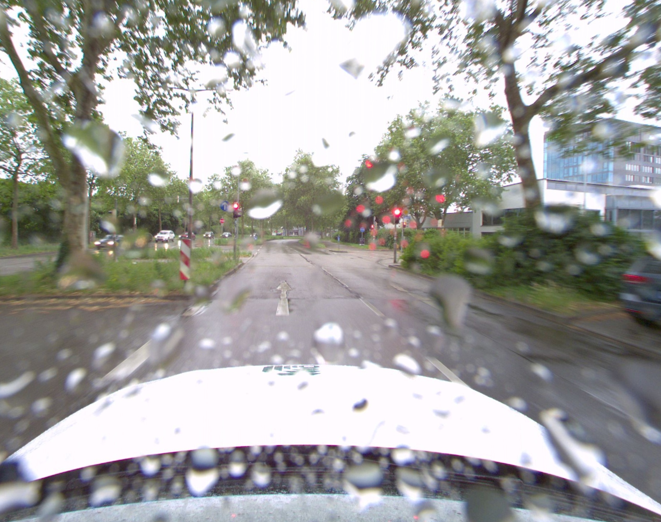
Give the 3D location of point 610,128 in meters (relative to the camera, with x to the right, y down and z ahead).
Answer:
(8.15, -3.90, 11.21)

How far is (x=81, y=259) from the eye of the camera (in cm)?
917

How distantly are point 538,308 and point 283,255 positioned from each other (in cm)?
1744

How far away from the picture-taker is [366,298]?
27.7 feet

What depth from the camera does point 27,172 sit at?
2206 centimetres

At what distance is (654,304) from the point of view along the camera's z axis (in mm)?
6249

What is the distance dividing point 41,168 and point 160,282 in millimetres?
25240

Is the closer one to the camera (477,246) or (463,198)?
(477,246)

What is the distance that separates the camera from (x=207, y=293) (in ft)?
27.9

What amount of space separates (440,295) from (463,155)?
123 feet

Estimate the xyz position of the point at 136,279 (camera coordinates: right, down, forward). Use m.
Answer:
(-4.81, 0.46, 8.08)

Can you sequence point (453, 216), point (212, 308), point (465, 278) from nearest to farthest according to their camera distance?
point (212, 308)
point (465, 278)
point (453, 216)

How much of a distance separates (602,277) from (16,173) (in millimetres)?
31790

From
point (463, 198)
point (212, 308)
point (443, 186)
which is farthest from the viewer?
point (443, 186)

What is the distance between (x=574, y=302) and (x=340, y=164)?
4909cm

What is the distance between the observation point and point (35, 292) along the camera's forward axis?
305 inches

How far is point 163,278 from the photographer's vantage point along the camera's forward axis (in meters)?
9.17

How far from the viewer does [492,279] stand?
1019 cm

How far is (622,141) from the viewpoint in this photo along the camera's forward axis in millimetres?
11242

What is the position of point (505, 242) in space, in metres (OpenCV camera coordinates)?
(4.84, -0.58, 10.63)

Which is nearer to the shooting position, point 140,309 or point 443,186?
point 140,309

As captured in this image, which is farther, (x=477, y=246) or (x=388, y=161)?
(x=388, y=161)

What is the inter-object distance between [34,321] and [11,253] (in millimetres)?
22182
